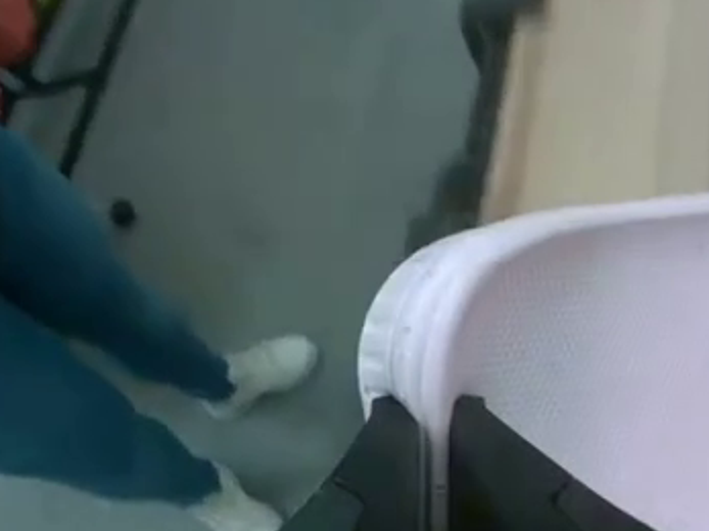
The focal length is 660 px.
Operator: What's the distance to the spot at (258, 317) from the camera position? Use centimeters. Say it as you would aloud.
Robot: one hundred fifty centimetres
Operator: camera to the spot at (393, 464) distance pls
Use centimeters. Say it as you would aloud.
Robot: eight centimetres
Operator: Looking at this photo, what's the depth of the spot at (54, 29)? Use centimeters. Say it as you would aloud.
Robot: two hundred twenty centimetres
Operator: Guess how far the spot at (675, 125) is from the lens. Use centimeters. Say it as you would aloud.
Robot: forty-one centimetres
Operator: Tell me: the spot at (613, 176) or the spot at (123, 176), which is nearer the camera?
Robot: the spot at (613, 176)
